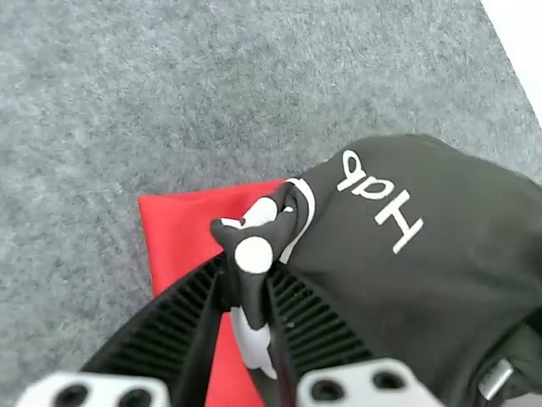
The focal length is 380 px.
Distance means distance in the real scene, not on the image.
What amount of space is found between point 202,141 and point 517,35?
0.334m

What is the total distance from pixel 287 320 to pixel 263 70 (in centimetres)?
21.7

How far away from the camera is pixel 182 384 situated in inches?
3.08

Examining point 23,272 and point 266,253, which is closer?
point 266,253

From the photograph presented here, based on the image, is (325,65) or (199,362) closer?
(199,362)

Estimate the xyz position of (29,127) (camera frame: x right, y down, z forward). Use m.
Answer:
(-0.130, -0.040, 0.216)

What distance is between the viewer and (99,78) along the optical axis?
23.5 cm

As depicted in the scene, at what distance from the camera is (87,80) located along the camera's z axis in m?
0.233

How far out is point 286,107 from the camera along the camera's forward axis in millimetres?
274

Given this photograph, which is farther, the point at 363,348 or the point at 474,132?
the point at 474,132

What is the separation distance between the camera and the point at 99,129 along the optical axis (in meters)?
0.229

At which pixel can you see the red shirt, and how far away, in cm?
(182, 229), 22.3 cm

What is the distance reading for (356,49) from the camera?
30.6cm

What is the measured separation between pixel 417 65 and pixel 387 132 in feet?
0.246

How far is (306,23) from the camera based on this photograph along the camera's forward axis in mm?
295

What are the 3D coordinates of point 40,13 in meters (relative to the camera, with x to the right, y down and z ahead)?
(-0.133, -0.111, 0.232)

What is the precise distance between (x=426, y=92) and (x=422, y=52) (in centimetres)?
3.7

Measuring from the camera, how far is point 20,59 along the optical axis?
0.222 m
